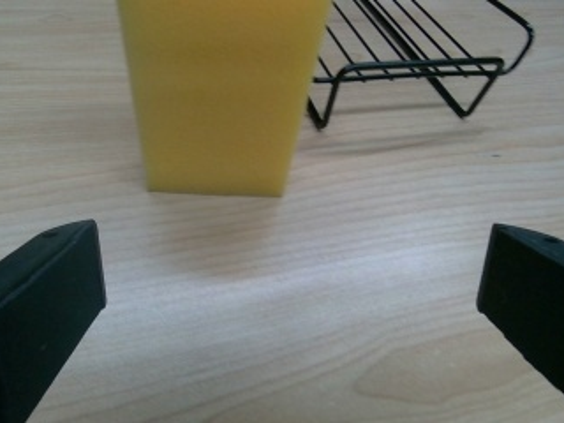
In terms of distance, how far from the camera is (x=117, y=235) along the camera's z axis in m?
0.169

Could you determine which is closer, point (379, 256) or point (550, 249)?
point (550, 249)

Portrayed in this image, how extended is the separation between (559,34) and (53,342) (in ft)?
1.550

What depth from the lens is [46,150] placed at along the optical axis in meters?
0.190

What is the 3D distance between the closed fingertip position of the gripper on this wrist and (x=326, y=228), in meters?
0.083

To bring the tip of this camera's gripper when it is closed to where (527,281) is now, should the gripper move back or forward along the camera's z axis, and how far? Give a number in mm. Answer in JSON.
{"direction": "back", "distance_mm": 31}

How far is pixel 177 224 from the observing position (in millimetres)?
178

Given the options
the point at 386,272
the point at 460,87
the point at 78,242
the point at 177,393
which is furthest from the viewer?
the point at 460,87

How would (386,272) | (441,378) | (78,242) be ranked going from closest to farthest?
(78,242), (441,378), (386,272)

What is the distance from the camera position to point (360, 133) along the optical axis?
0.242 m

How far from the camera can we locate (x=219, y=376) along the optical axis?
14.2cm

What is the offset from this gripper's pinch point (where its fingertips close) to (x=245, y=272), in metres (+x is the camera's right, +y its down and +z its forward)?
(-0.018, 0.021, 0.058)

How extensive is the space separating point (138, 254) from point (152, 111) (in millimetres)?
63

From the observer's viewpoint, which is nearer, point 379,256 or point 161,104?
point 161,104

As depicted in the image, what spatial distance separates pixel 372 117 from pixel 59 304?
0.737 feet

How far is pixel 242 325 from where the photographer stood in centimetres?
15.6

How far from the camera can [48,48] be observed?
24.0 centimetres

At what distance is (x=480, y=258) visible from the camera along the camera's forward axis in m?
0.200

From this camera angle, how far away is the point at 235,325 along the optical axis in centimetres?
15.5

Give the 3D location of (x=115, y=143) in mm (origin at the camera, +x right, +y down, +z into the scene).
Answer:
(-91, -37, 202)

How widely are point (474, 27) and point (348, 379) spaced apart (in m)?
0.350

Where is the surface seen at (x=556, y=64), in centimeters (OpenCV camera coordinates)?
(22.9, -12.4, 33.9)

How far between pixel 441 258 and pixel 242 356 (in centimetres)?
11.0

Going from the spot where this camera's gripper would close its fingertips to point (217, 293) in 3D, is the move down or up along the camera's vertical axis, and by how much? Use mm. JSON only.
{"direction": "down", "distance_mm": 29}

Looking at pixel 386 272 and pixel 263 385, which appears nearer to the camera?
pixel 263 385

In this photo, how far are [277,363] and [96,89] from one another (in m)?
0.191

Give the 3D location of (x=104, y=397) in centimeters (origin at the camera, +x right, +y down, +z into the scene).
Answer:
(-6.3, 6.6, 13.0)
